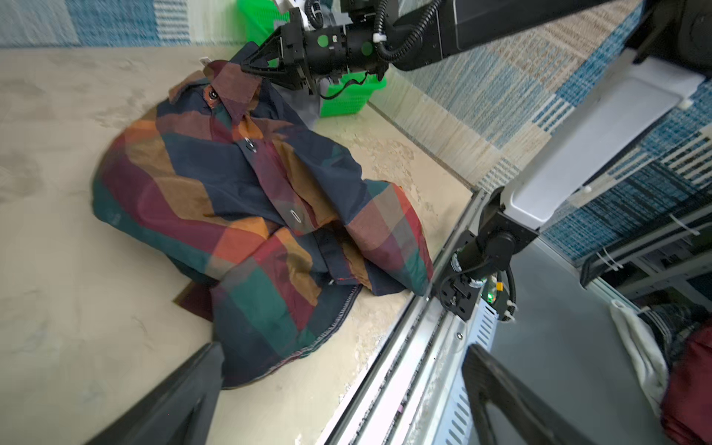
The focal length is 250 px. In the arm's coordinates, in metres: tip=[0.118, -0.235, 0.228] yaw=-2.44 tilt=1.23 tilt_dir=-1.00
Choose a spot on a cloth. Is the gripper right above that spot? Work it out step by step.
Cloth: at (246, 195)
Going straight down, the gripper lands at: (265, 421)
Offset right in the image ≈ -0.069 m
Offset up in the image ≈ 0.184 m
Image right, in the arm's axes = (cos(yaw), sin(yaw)) = (cos(-2.44), sin(-2.44)) = (-0.764, -0.645)
Image up, in the arm's axes = (-sin(yaw), cos(yaw)) = (0.645, -0.764)
Move = offset right × image right + offset up × image up = -0.069 × (-0.764, -0.645) + 0.184 × (0.645, -0.764) = (0.171, -0.096) m
Goal = tip + move = (0.118, -0.235) + (0.171, -0.096) = (0.289, -0.331) m
Distance to move = √(0.171² + (-0.096)²) = 0.196 m
Lined up (within 0.02 m)? 0.196 ≥ 0.02, so no
